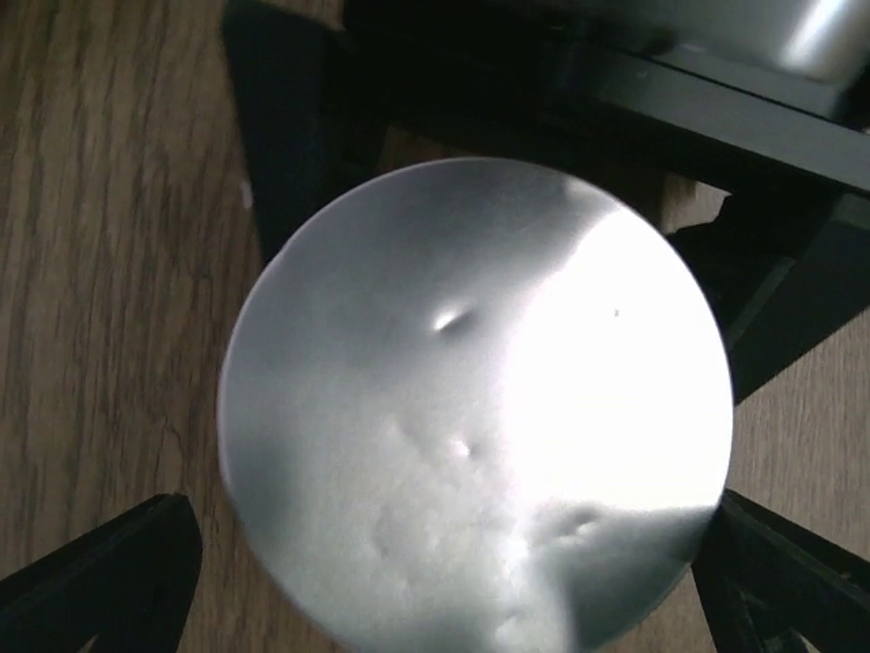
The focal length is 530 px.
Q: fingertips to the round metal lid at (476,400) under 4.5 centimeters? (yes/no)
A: Yes.
